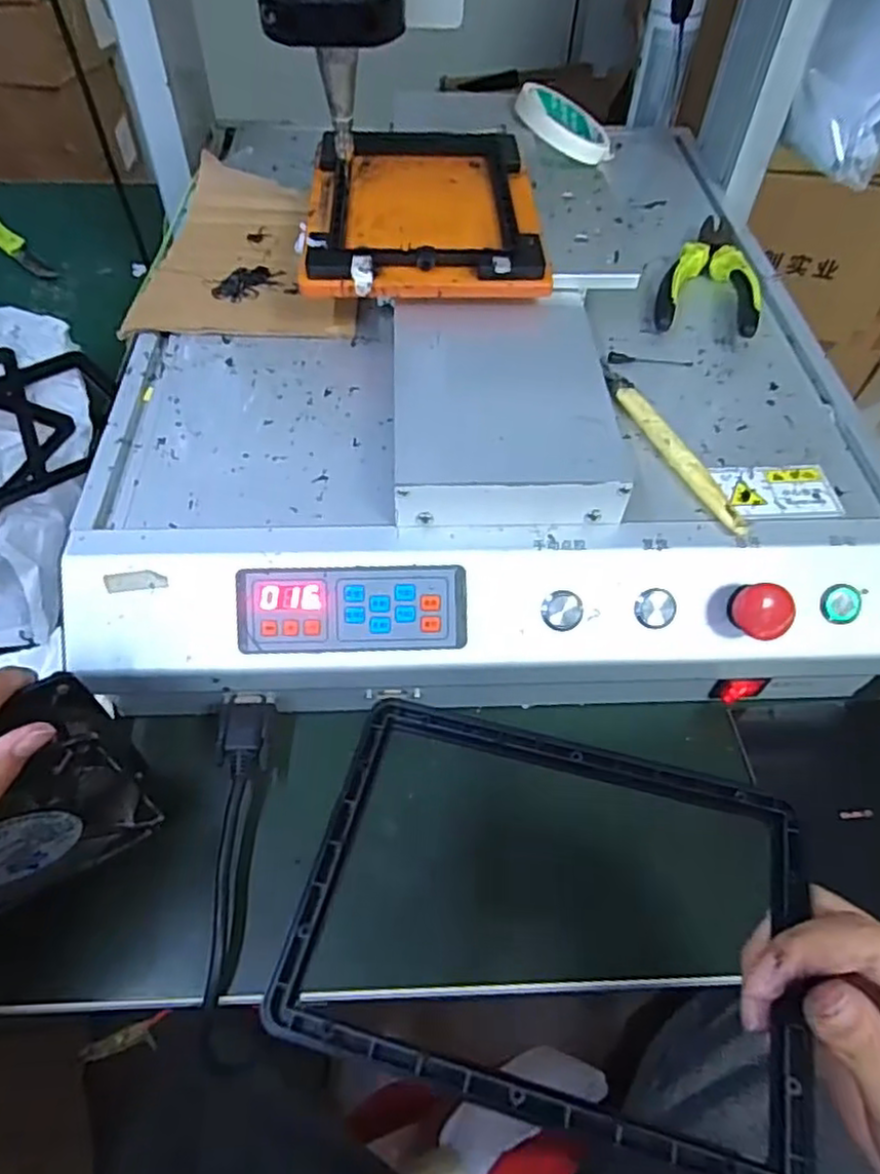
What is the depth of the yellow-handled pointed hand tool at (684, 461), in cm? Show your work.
Edge pixels: (603, 368), (745, 536)
True size across the line of sight ≈ 12.8 cm
Size in the image = √((745 - 603)² + (536 - 368)²) = 220 px
Focal length ≈ 690 px
Depth = focal length × true size / size in the image = 690 × 12.8 / 220 = 40.1 cm
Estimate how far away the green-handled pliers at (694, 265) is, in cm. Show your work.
Edge pixels: (708, 217), (749, 338)
True size across the line of sight ≈ 9.2 cm
Size in the image = √((749 - 708)² + (338 - 217)²) = 128 px
Depth = focal length × true size / size in the image = 690 × 9.2 / 128 = 49.6 cm
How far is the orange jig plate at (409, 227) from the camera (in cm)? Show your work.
Edge pixels: (303, 225), (540, 225)
True size across the line of sight ≈ 16.1 cm
Size in the image = 540 - 303 = 237 px
Depth = focal length × true size / size in the image = 690 × 16.1 / 237 = 46.9 cm
